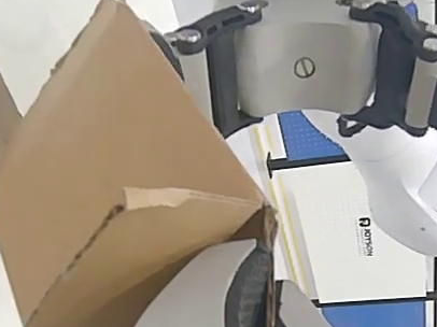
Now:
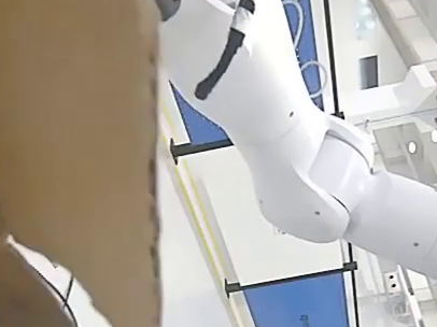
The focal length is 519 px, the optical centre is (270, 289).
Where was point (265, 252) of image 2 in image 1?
[348, 272]
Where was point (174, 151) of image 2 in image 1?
[271, 166]
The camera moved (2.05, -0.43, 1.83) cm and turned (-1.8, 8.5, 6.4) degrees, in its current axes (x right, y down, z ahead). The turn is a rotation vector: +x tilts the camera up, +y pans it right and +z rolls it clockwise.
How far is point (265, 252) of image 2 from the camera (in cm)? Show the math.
Match in image 1: (348, 272)
Lens distortion: small
Corrected for the turn = (348, 272) rotated by (1.8, -8.5, -6.4) degrees = (267, 252)
Disparity in x = 267 - 265 = 2 px, too small to triangulate
Depth ~ 415.7 cm
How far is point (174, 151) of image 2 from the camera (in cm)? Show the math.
Match in image 1: (271, 166)
Lens distortion: small
Corrected for the turn = (271, 166) rotated by (1.8, -8.5, -6.4) degrees = (178, 152)
Disparity in x = 178 - 174 = 4 px, too small to triangulate
Depth ~ 341.0 cm
